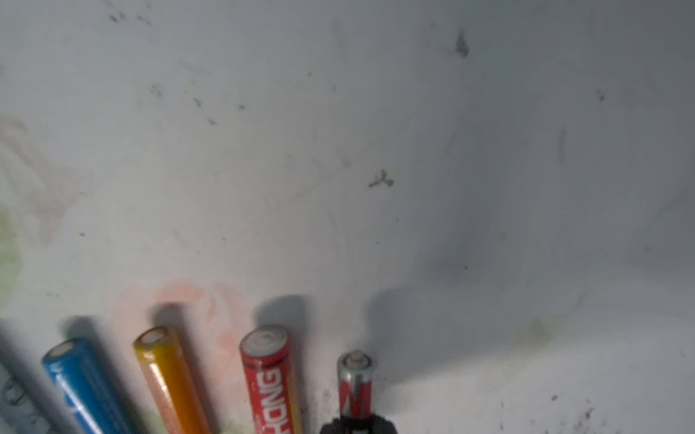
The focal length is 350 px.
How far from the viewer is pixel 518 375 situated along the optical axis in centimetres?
10.6

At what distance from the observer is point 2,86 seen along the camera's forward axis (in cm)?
7.7

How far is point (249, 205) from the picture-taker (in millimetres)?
87

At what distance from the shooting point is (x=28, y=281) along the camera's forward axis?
91 mm

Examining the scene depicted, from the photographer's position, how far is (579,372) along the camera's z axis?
4.18 inches

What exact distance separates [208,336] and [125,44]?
7.0 cm

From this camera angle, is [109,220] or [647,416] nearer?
[109,220]

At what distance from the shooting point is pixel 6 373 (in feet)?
0.314

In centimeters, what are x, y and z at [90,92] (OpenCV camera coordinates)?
(-5.7, -2.6, 7.8)

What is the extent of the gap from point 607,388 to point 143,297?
14.3cm

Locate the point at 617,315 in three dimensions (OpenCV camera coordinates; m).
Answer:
(0.079, 0.027, 0.100)

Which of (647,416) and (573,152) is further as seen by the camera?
(647,416)

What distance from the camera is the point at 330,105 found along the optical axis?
8.1cm

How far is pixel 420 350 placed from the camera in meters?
0.102

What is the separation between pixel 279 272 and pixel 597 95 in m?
0.087

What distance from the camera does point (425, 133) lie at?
0.083 m

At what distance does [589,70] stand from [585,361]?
0.079 metres

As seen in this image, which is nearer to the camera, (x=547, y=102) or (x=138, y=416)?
(x=547, y=102)

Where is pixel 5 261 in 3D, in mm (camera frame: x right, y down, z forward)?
(-89, 11, 89)

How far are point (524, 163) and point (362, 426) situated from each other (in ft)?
0.239

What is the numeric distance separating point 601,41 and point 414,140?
44 millimetres
